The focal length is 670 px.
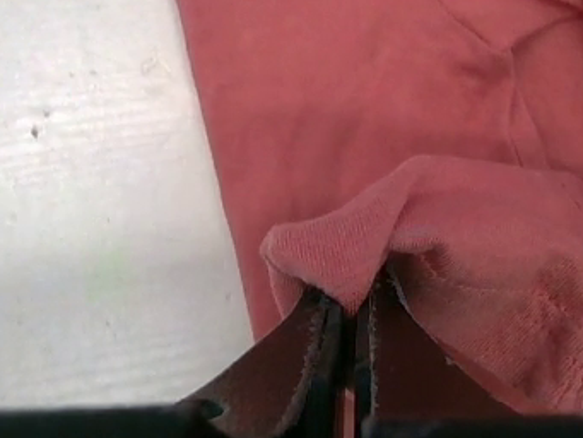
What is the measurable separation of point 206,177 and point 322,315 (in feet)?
0.373

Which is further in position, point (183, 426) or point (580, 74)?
point (580, 74)

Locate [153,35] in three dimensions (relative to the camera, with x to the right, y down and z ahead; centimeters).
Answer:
(-4.3, -5.8, 21.5)

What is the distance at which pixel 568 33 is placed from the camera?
205mm

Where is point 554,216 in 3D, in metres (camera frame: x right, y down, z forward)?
(0.056, 0.000, 0.137)

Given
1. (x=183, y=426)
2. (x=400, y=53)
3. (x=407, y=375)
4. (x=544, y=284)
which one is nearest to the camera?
(x=183, y=426)

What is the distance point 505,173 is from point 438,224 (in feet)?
0.105

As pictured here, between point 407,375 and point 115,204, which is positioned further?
point 115,204

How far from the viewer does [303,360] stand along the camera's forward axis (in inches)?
3.69

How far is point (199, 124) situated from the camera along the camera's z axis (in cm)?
21.6

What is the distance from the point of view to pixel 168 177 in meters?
0.217

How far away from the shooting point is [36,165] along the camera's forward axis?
0.716 feet

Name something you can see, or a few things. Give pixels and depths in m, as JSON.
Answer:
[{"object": "salmon shirt", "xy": [558, 4], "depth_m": 0.203}]

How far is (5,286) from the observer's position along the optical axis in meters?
0.220

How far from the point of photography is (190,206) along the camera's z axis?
217mm

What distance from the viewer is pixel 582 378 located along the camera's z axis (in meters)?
0.135

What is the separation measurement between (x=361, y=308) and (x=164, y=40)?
13.4cm

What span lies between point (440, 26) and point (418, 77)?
18 millimetres
